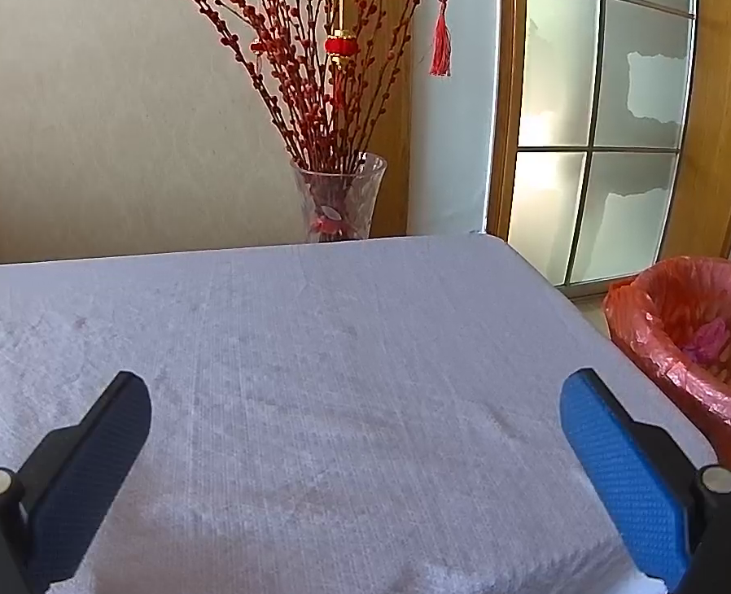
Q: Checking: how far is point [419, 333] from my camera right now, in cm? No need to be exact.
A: 39 centimetres.
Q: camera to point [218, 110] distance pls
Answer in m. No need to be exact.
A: 0.92 metres.
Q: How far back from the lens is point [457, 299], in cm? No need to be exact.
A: 44 centimetres.
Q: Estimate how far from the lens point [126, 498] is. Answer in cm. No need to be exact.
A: 24 centimetres.
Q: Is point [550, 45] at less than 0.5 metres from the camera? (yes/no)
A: No.
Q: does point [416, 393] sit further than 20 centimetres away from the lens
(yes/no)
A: Yes.
